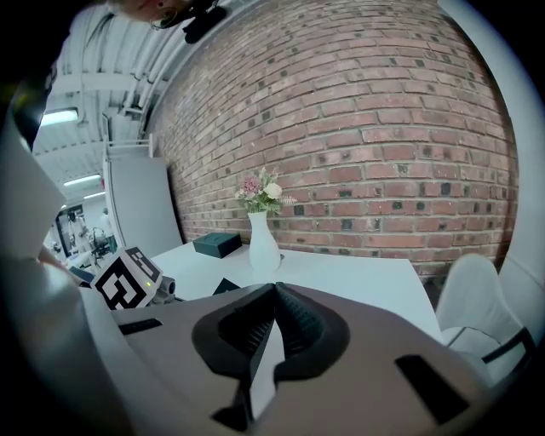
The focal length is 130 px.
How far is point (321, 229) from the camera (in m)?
0.492
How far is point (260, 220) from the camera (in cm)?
39.5
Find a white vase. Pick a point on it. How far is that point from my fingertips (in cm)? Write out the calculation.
Where the fingertips would meet: at (266, 278), depth ≈ 10.7 cm
White vase: at (264, 249), depth ≈ 40.6 cm
Forward = object depth − fingertip depth = 40.6 − 10.7 = 29.9 cm
Right of the fingertips ≈ -2.6 cm
Down from the fingertips ≈ 4.6 cm
Straight-line distance = √(forward² + right² + down²) = √(29.9² + (-2.6)² + 4.6²) = 30.4 cm
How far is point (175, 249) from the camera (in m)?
0.750
